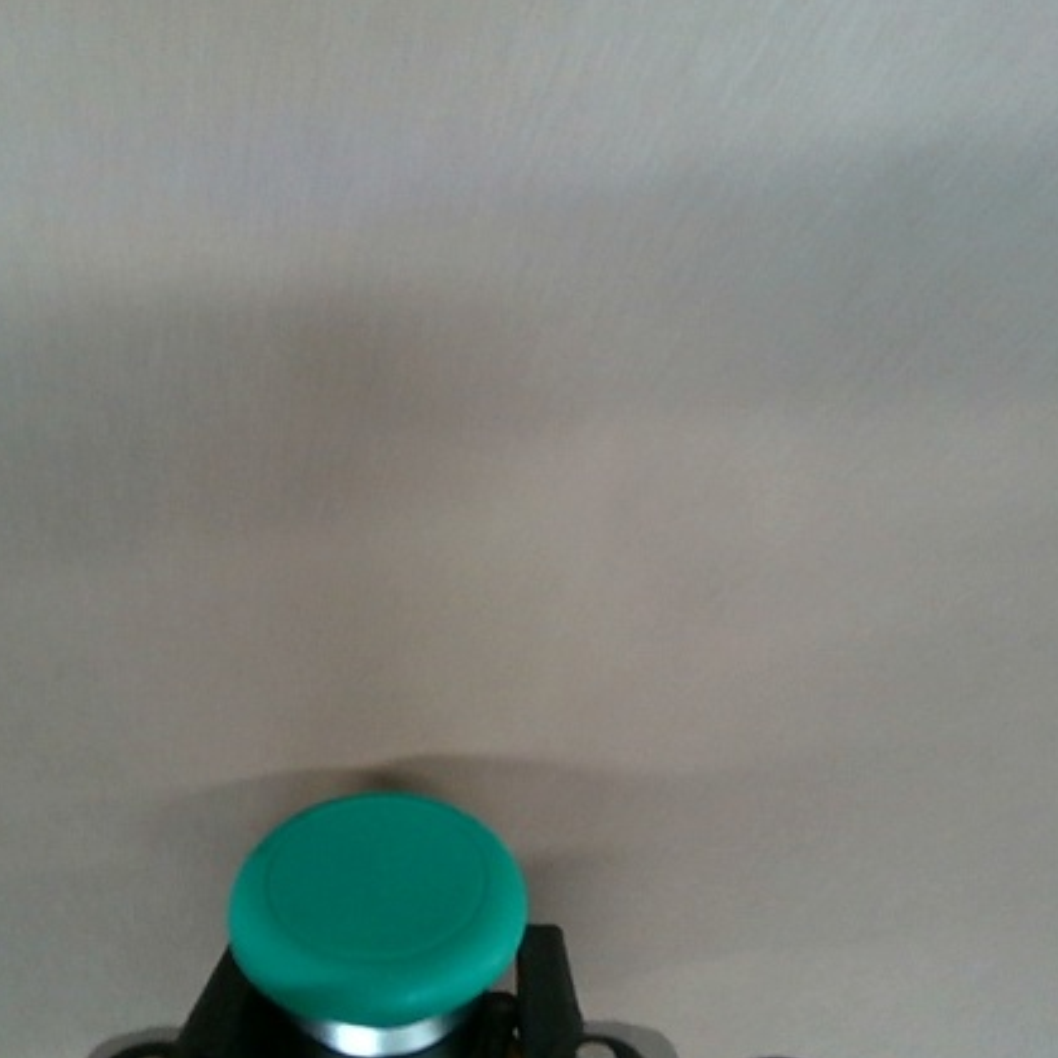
Input: How much is the width of the green button?
A) 4.2 centimetres B) 2.1 centimetres
Output: A
Input: Give the depth of the green button relative to the camera.
A) 22.8 centimetres B) 13.6 centimetres C) 8.1 centimetres
Output: B
